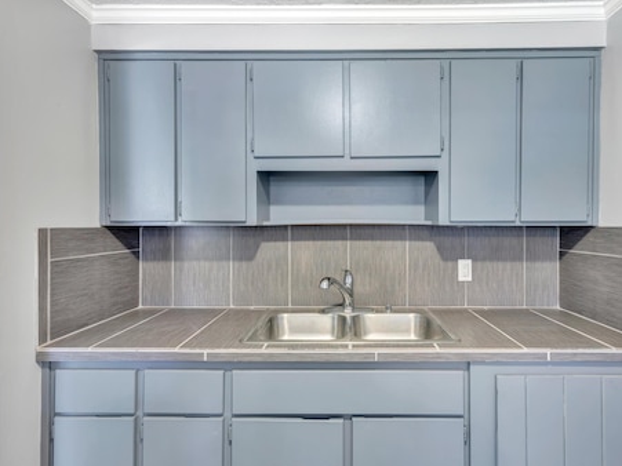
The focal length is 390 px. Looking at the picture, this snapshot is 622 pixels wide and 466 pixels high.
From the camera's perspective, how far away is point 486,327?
167 cm

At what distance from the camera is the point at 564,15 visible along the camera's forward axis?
162 centimetres

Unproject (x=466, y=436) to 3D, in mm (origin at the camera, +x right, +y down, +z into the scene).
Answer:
(578, 747, 1404)

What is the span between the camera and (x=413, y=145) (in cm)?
173

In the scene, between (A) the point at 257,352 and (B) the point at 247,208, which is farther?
(B) the point at 247,208

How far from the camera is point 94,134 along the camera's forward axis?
1858mm

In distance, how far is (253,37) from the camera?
5.79 ft

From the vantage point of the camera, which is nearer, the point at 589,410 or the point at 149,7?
the point at 589,410

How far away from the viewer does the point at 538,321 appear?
5.69ft

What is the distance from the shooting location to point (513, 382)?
1386 millimetres

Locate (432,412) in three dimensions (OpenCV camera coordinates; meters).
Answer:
(0.45, 0.66, 1.41)

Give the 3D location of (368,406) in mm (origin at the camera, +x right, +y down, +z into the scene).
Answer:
(219, 633, 1428)

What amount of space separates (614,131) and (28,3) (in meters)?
2.37

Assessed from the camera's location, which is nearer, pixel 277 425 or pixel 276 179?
pixel 277 425

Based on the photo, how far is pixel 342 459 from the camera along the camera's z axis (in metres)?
1.44

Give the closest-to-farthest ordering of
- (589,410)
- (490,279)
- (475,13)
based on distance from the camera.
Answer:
1. (589,410)
2. (475,13)
3. (490,279)

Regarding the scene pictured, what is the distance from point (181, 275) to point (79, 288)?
511 millimetres

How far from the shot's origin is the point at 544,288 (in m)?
1.99

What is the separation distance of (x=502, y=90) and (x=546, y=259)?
935mm

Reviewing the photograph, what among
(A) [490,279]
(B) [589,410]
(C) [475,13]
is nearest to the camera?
(B) [589,410]

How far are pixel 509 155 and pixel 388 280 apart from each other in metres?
0.86

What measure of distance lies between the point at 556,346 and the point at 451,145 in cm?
93

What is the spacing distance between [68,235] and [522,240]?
2.15 m
